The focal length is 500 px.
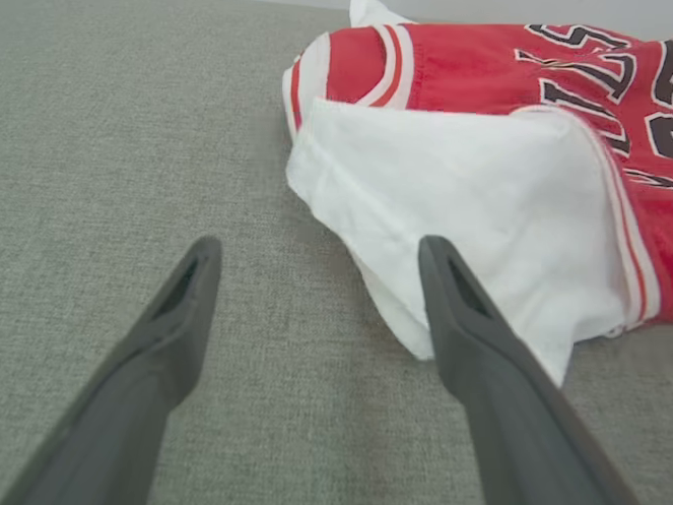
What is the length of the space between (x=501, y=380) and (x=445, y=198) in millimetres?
76

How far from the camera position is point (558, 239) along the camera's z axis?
0.152 m

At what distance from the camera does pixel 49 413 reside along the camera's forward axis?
13.6 centimetres

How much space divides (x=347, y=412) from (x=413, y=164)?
75 mm

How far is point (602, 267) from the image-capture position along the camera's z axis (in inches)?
6.14

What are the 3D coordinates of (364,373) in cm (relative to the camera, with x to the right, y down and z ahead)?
(0.9, 3.7, 15.4)

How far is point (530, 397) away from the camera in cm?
7.0

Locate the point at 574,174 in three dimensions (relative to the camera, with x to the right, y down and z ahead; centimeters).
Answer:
(7.1, -2.4, 14.9)

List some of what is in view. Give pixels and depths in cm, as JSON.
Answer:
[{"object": "white sleeve", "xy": [475, 206], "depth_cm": 14.3}]

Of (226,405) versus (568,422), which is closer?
(568,422)

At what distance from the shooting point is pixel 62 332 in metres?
0.150

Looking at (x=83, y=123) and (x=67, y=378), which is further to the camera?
(x=83, y=123)

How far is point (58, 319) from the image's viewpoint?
15.3 cm

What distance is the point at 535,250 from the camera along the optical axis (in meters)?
0.149

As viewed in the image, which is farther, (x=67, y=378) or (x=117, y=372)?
(x=67, y=378)

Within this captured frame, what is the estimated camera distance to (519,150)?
143mm

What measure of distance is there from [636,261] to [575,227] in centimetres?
2.4

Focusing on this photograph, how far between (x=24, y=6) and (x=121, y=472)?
39.0cm
